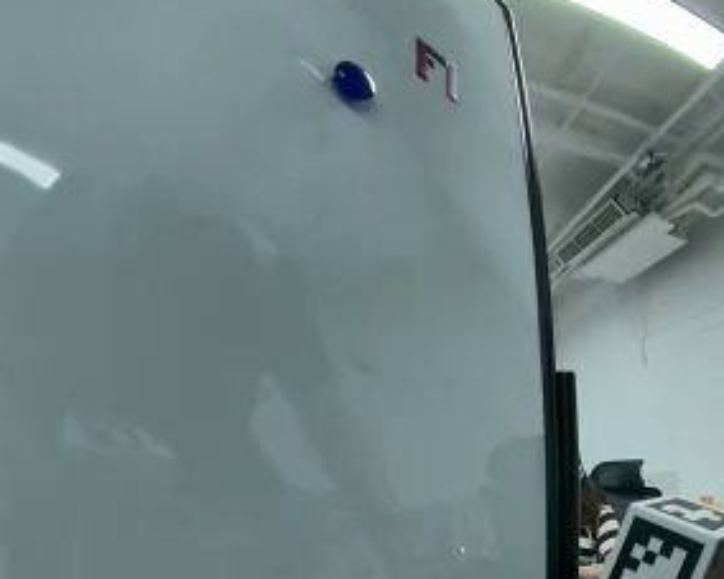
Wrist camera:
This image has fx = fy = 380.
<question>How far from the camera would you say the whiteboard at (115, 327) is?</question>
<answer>Looks like 0.141 m.</answer>
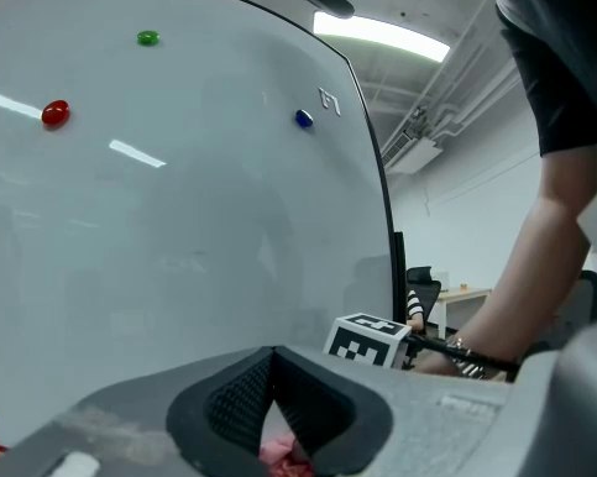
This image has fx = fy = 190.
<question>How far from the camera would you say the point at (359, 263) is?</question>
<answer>Looks like 0.290 m.</answer>
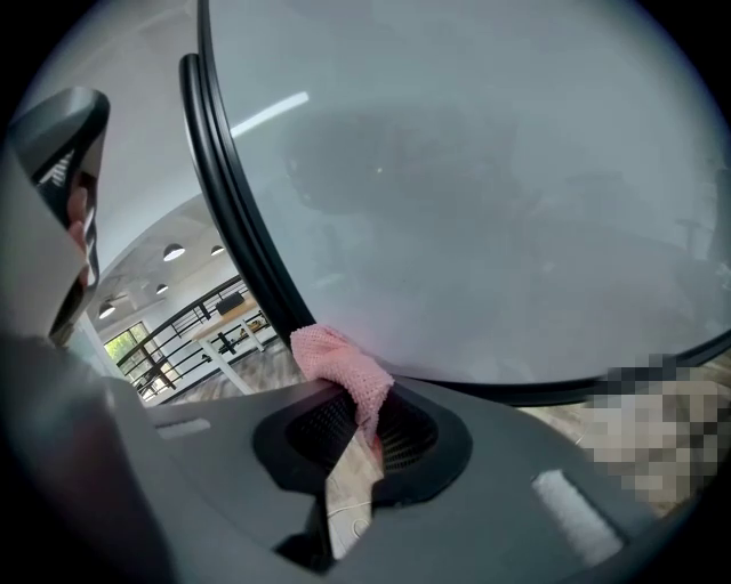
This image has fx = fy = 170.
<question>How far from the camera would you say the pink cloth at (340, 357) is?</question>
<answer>Looks like 0.095 m.</answer>
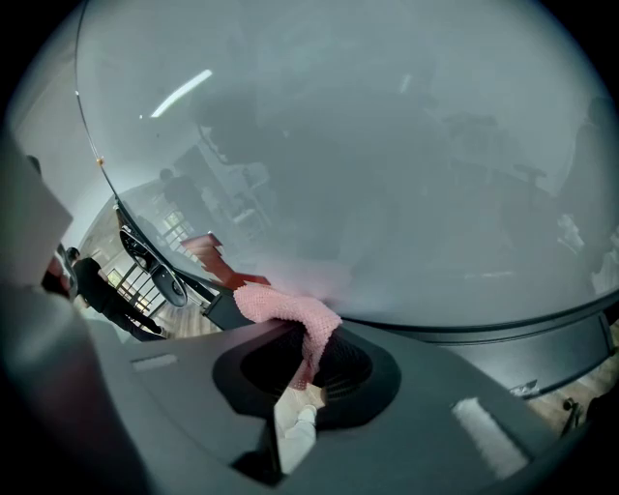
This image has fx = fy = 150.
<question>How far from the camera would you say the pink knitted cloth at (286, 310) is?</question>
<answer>Looks like 0.092 m.</answer>
